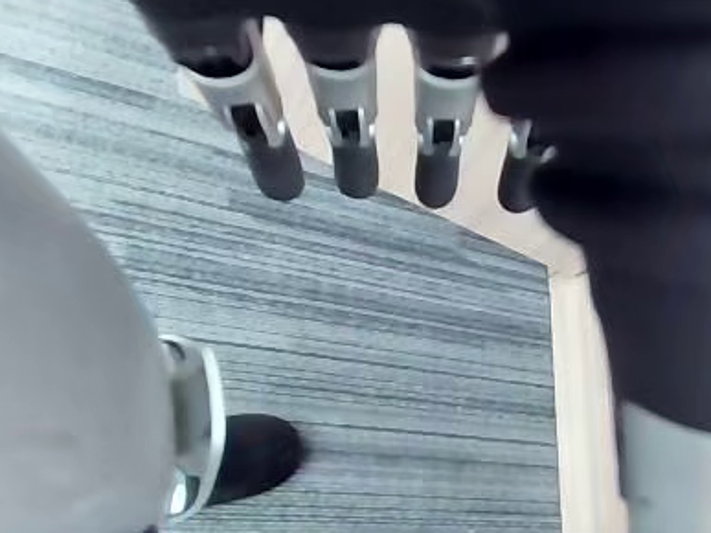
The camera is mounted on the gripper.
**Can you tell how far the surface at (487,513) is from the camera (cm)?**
49.4 centimetres

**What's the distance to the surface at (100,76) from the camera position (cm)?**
55.5 centimetres

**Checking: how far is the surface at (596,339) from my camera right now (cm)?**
52.8 centimetres

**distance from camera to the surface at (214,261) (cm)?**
51.6 centimetres

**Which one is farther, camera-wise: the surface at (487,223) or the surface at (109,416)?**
The surface at (487,223)

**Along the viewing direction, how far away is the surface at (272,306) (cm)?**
51.4 centimetres

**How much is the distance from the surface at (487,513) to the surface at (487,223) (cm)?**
27.3 centimetres

